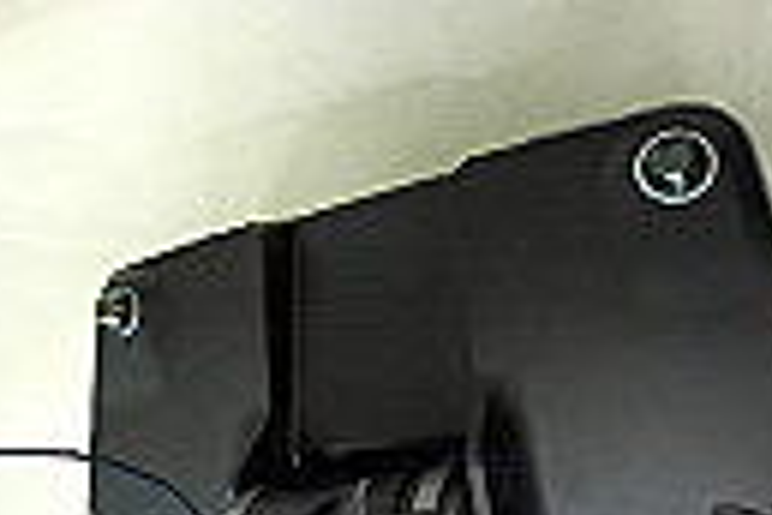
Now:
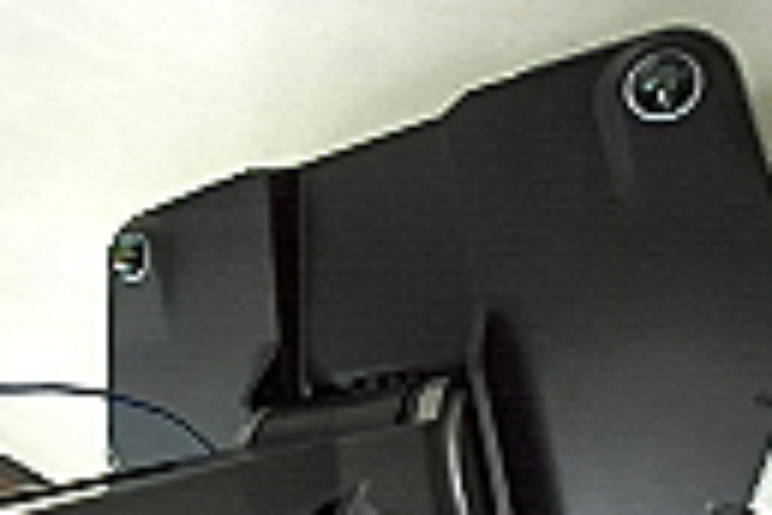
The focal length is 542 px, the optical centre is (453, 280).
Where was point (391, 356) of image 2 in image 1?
[388, 432]
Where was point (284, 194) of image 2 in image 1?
[278, 250]
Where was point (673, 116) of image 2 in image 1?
[683, 200]
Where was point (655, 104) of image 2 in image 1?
[666, 186]
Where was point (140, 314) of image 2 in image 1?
[128, 373]
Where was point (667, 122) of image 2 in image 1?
[677, 206]
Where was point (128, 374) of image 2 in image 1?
[115, 437]
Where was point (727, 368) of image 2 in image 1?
[740, 471]
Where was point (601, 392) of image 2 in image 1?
[606, 489]
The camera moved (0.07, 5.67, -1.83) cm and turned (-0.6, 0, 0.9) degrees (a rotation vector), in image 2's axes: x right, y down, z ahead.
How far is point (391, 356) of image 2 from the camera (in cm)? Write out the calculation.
In image 1: (388, 432)
Lens distortion: small
Without the rotation = (388, 432) rotated by (0.6, 0, -0.9) degrees = (391, 427)
Disparity in y = 427 - 356 = 71 px
Pixels from centre = 427 - 280 = 147 px
Depth = (focal length · move down - pixels from centre · move ahead) / disparity = (542 · 5.67 - 147 · (-1.83)) / 71 = (3073.14 - (-269.01)) / 71 = 3342.15 / 71 = 47.1 cm
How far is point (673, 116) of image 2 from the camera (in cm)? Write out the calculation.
In image 1: (683, 200)
Lens distortion: small
Without the rotation = (683, 200) rotated by (0.6, 0, -0.9) degrees = (682, 191)
Disparity in y = 191 - 116 = 75 px
Pixels from centre = 191 - 280 = -89 px
Depth = (focal length · move down - pixels from centre · move ahead) / disparity = (542 · 5.67 - (-89) · (-1.83)) / 75 = (3073.14 - 162.87) / 75 = 2910.27 / 75 = 38.8 cm
